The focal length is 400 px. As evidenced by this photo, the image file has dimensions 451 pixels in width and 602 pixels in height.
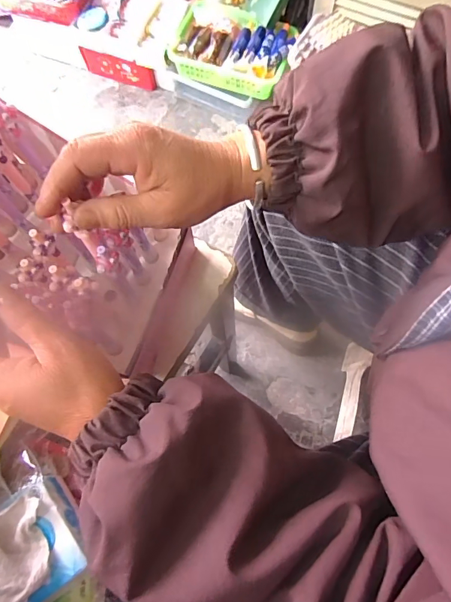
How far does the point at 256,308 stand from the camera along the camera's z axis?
0.74 metres

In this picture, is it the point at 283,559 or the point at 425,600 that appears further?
the point at 283,559

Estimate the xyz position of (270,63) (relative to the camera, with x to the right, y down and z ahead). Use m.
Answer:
(0.103, -0.524, 0.980)

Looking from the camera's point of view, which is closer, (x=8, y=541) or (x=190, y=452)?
(x=190, y=452)

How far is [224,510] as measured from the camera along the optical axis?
8.21 inches

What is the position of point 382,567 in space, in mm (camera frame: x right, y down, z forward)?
(88, 149, 205)

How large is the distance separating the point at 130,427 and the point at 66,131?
124.9 centimetres

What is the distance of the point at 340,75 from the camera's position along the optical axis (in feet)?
0.89

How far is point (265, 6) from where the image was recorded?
1001mm

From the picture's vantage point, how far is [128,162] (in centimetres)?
26.0

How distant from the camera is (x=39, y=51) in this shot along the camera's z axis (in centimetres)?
114.1

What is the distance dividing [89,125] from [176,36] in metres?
0.36

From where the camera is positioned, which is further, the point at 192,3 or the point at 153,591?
the point at 192,3

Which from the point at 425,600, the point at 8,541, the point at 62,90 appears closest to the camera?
the point at 425,600

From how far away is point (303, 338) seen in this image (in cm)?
78.7

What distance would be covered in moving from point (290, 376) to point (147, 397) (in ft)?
2.05

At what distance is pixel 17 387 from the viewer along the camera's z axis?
227mm

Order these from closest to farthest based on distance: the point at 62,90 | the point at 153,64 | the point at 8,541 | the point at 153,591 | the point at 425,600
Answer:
1. the point at 425,600
2. the point at 153,591
3. the point at 8,541
4. the point at 153,64
5. the point at 62,90

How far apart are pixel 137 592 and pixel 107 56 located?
3.967 ft

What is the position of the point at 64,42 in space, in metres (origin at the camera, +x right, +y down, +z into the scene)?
(-0.406, -0.638, 1.098)

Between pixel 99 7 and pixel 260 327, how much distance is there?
85.3 centimetres

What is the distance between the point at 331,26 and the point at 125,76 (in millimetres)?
528

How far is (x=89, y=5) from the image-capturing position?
103.8 centimetres
